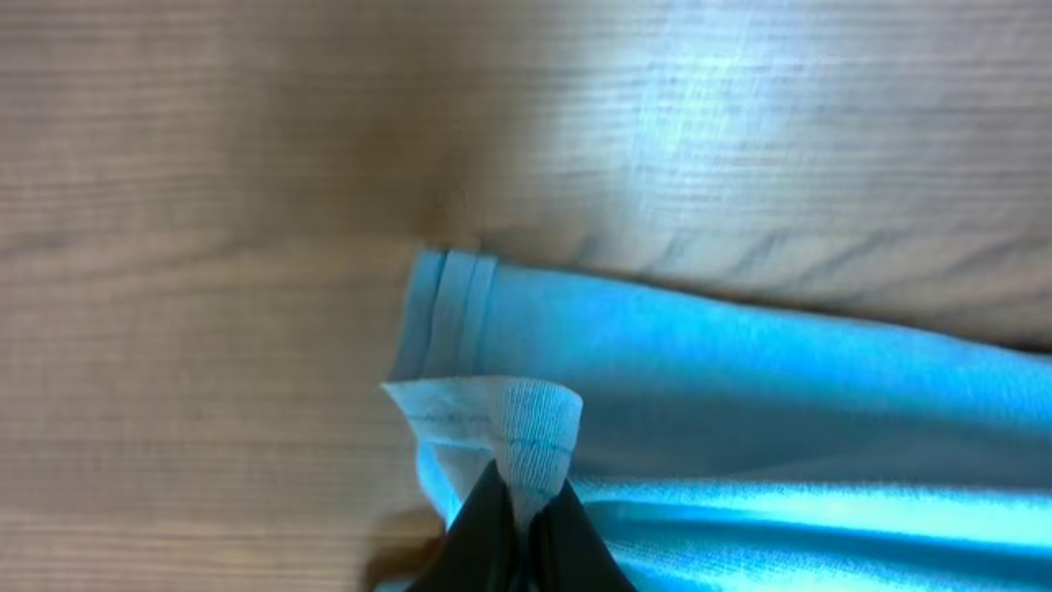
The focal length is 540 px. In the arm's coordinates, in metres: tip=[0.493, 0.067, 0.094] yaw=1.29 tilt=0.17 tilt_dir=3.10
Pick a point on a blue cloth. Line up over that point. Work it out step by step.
Blue cloth: pixel (801, 451)
Where the gripper would land: (536, 316)
Gap right in the image: about 0.096 m
Gap up in the image: about -0.048 m
Image right, in the arm's axes = (cos(yaw), sin(yaw)) = (cos(1.29), sin(1.29)) = (0.277, 0.961)
Image up, in the arm's axes = (-sin(yaw), cos(yaw)) = (-0.961, 0.277)
Move = gap right * image right + gap up * image up = 0.096 * (0.277, 0.961) + (-0.048) * (-0.961, 0.277) = (0.073, 0.079) m
Target = tip + move = (0.493, 0.067) + (0.073, 0.079) = (0.566, 0.146) m
Distance to move = sqrt(0.073^2 + 0.079^2) = 0.108 m
Lined up to begin with (within 0.02 m)? 0.108 >= 0.02, so no
